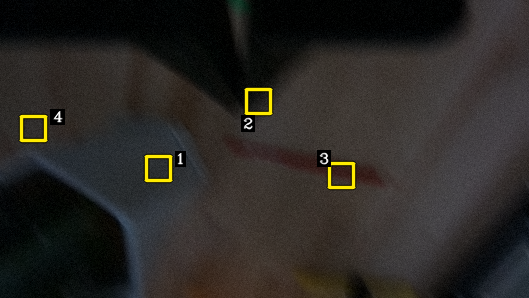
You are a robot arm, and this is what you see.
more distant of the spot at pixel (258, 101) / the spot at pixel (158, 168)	the spot at pixel (158, 168)
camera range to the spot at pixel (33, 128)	13.7 inches
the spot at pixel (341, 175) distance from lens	10.9 inches
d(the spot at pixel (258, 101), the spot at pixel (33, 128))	15.6 inches
